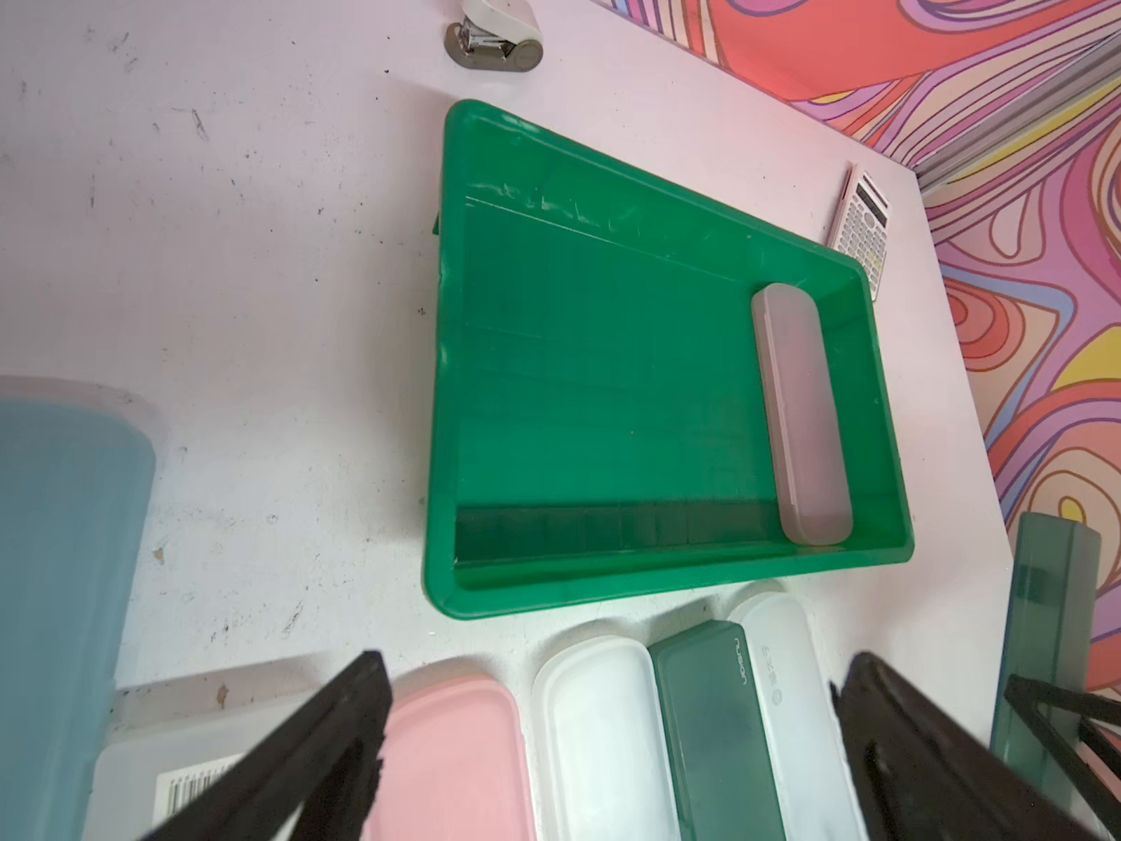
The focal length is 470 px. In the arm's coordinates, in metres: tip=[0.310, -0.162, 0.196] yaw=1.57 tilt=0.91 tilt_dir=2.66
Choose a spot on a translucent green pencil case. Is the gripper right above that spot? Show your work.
Translucent green pencil case: at (1044, 618)
Spot straight below the gripper: (431, 614)
Error right in the picture ≈ 0.342 m
Error up in the picture ≈ -0.009 m
Picture right, in the arm's axes = (cos(yaw), sin(yaw)) = (cos(1.57), sin(1.57)) = (0.001, 1.000)
Picture up, in the arm's axes = (-sin(yaw), cos(yaw)) = (-1.000, 0.001)
Move = error right * picture right + error up * picture up = 0.342 * (0.001, 1.000) + (-0.009) * (-1.000, 0.001) = (0.009, 0.342) m
Goal = tip + move = (0.310, -0.162) + (0.009, 0.342) = (0.319, 0.180) m
Length of the move = sqrt(0.009^2 + 0.342^2) = 0.342 m
Lined up (within 0.02 m)? 0.342 >= 0.02, so no
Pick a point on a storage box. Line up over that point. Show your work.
Storage box: at (667, 582)
Spot straight below the gripper: (431, 614)
Error right in the picture ≈ 0.108 m
Error up in the picture ≈ 0.014 m
Picture right, in the arm's axes = (cos(yaw), sin(yaw)) = (cos(1.57), sin(1.57)) = (0.001, 1.000)
Picture up, in the arm's axes = (-sin(yaw), cos(yaw)) = (-1.000, 0.001)
Move = error right * picture right + error up * picture up = 0.108 * (0.001, 1.000) + 0.014 * (-1.000, 0.001) = (-0.014, 0.108) m
Goal = tip + move = (0.310, -0.162) + (-0.014, 0.108) = (0.296, -0.054) m
Length of the move = sqrt((-0.014)^2 + 0.108^2) = 0.109 m
Lined up before the move (within 0.02 m)? 0.109 >= 0.02, so no
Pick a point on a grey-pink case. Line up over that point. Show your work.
Grey-pink case: at (801, 415)
Spot straight below the gripper: (431, 614)
Error right in the picture ≈ 0.277 m
Error up in the picture ≈ 0.136 m
Picture right, in the arm's axes = (cos(yaw), sin(yaw)) = (cos(1.57), sin(1.57)) = (0.001, 1.000)
Picture up, in the arm's axes = (-sin(yaw), cos(yaw)) = (-1.000, 0.001)
Move = error right * picture right + error up * picture up = 0.277 * (0.001, 1.000) + 0.136 * (-1.000, 0.001) = (-0.136, 0.277) m
Goal = tip + move = (0.310, -0.162) + (-0.136, 0.277) = (0.174, 0.115) m
Length of the move = sqrt((-0.136)^2 + 0.277^2) = 0.309 m
Lined up before the move (within 0.02 m)? 0.309 >= 0.02, so no
